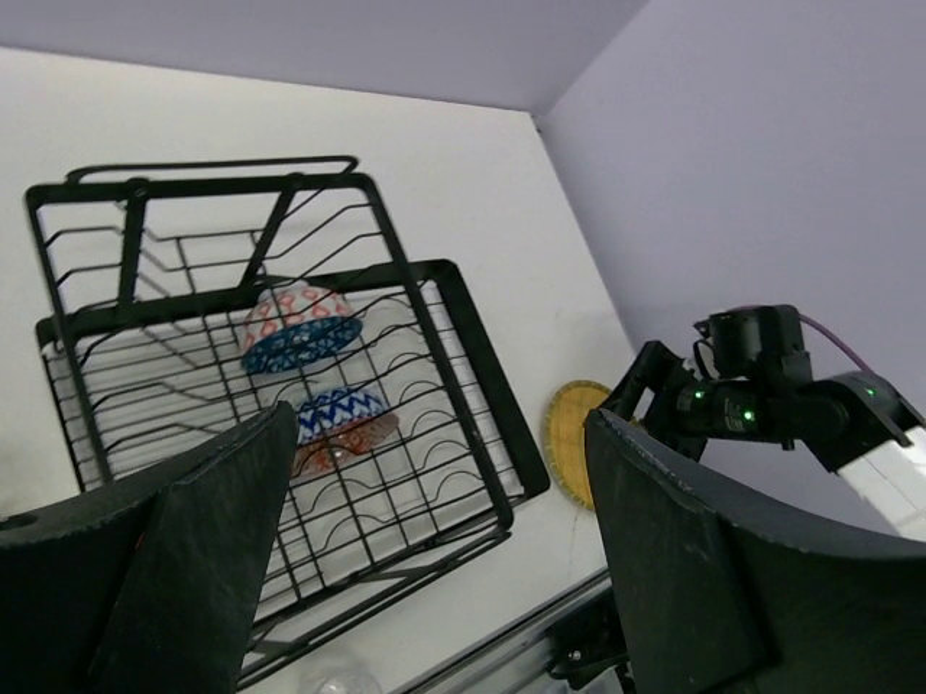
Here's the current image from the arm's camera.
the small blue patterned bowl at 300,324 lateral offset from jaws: 13.3 centimetres to the left
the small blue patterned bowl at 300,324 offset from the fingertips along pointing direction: 23.9 centimetres
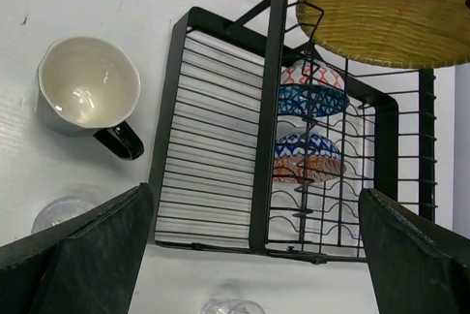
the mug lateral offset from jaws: 15.8 centimetres to the left
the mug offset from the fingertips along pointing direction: 17.8 centimetres
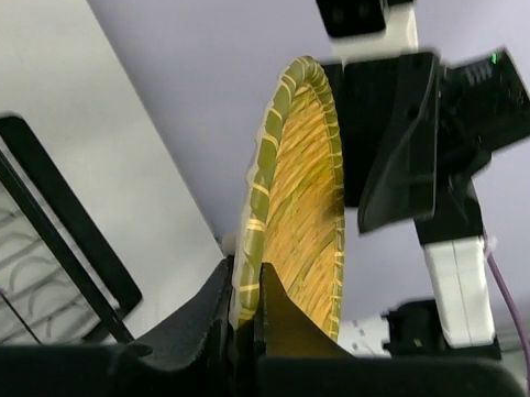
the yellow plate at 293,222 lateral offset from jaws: 1.8 centimetres to the right
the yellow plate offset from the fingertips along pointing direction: 4.6 centimetres
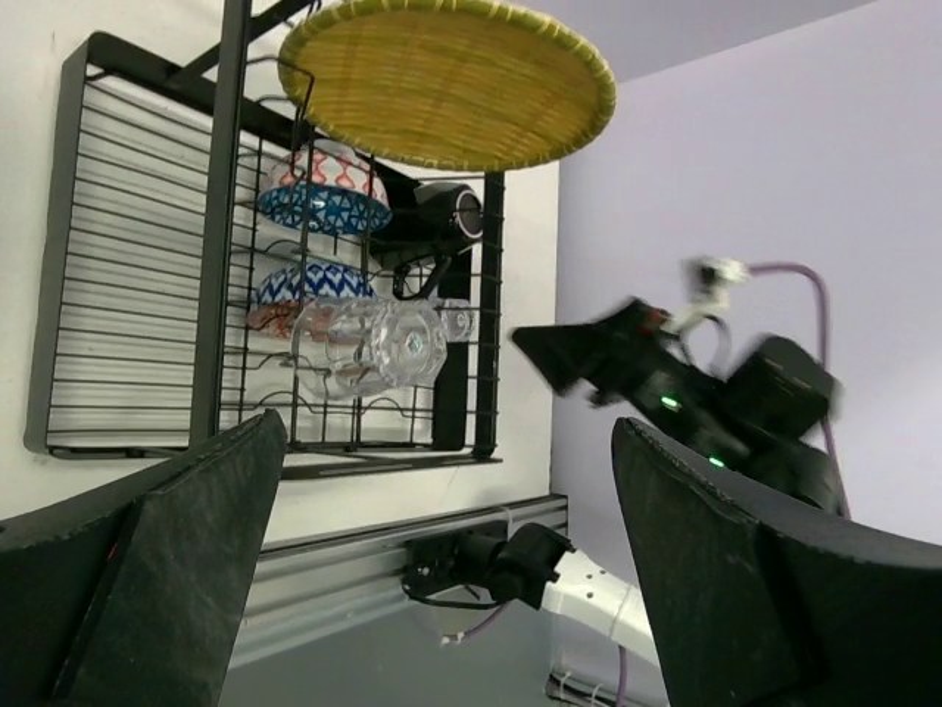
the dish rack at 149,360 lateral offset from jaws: 25.1 centimetres to the left
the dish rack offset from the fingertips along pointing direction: 20.3 centimetres
